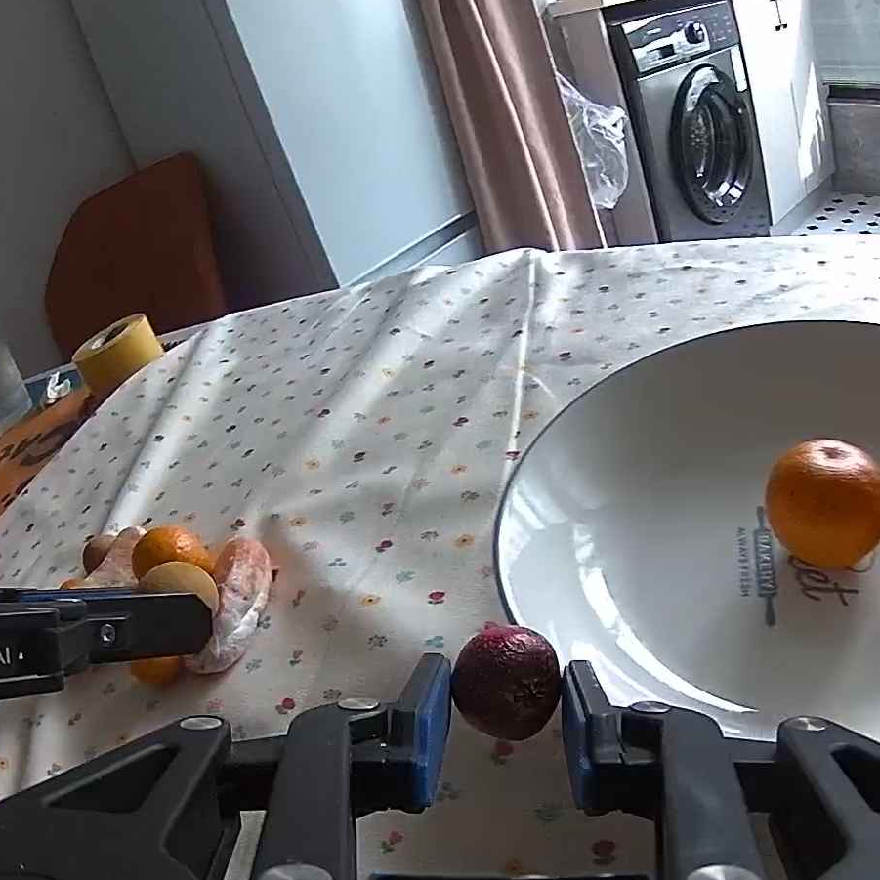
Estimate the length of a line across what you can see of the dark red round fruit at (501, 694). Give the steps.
True size ~ 2.1 cm
Opposite edges: (482, 733), (533, 631)
Apparent size = sqrt((533 - 482)**2 + (733 - 631)**2) = 114 px
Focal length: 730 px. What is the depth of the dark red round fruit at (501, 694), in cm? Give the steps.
Distance = focal length * true size / apparent size = 730 * 2.1 / 114 = 13.4 cm
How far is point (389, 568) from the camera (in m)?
0.297
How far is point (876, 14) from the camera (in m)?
1.946
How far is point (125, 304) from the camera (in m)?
1.106
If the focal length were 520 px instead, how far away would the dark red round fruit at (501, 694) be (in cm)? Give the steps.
Distance = focal length * true size / apparent size = 520 * 2.1 / 114 = 9.6 cm
